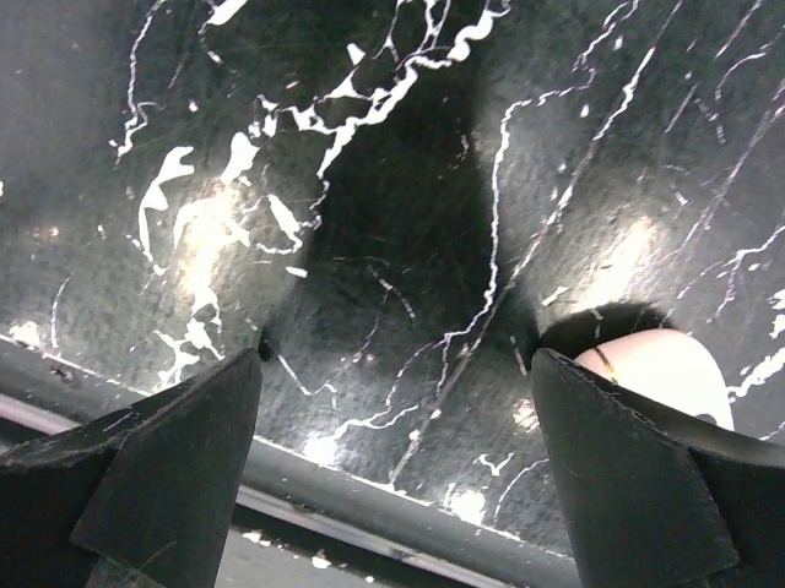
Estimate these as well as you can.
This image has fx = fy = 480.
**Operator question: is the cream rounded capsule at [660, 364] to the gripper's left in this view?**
Nope

